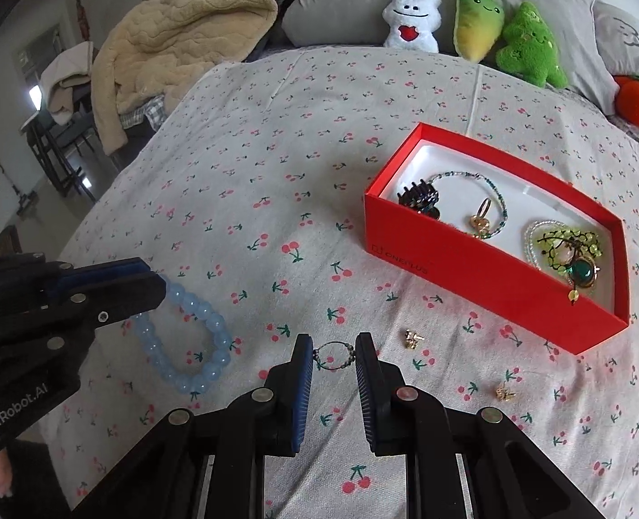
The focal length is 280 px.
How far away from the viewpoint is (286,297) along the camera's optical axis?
172 millimetres

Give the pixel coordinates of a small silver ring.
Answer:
(333, 356)

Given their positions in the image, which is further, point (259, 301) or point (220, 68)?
point (220, 68)

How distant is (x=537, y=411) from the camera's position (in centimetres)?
10.5

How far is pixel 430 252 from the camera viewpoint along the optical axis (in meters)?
0.15

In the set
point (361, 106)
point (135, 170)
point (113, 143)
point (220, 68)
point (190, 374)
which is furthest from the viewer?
point (113, 143)

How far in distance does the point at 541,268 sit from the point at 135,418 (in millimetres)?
277

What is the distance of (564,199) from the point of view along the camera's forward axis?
0.453 feet

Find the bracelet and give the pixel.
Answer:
(189, 341)

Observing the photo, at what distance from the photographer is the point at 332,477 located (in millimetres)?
109

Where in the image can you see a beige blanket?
[184, 30]

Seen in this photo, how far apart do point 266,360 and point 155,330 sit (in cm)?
9.3

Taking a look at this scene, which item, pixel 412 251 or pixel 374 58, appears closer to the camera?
pixel 412 251

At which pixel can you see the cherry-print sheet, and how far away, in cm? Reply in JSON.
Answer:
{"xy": [266, 206], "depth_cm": 22.5}

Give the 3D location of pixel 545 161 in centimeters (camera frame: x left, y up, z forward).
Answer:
(-24.3, 11.1, 21.4)

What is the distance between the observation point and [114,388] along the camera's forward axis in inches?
5.89

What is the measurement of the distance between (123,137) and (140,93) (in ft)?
0.99

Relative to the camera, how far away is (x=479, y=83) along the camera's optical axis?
28.0 centimetres

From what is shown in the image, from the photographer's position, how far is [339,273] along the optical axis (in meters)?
0.18

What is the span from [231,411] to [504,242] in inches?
6.44

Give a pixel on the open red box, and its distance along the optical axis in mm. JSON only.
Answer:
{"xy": [477, 269], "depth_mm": 133}

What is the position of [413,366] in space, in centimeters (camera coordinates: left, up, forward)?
(-5.2, -6.0, 14.1)
